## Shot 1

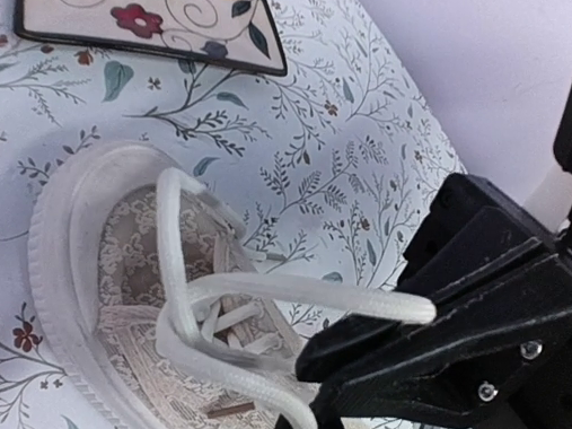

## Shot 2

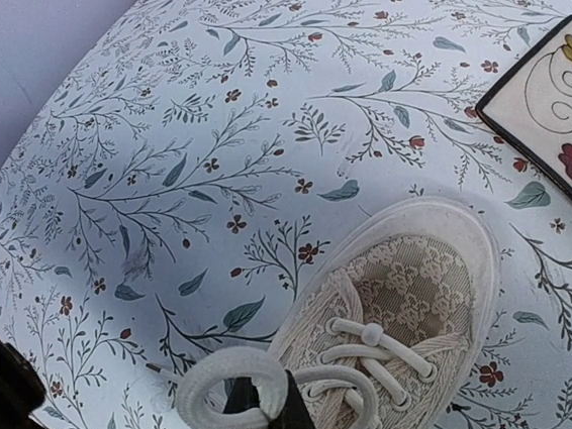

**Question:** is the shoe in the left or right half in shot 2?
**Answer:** right

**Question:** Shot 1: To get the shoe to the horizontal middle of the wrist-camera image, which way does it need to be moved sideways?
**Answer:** right

